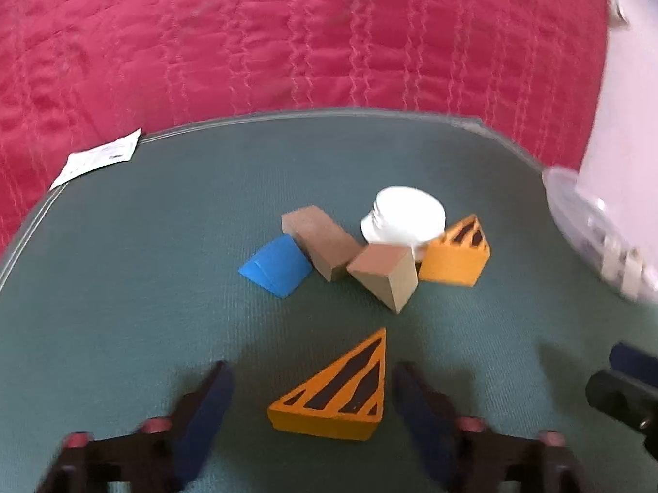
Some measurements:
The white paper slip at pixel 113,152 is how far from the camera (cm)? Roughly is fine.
33
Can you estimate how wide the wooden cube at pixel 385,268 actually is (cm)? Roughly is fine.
4
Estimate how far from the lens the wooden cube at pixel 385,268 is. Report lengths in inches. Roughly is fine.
6
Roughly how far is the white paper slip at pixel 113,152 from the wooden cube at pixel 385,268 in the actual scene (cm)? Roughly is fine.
42
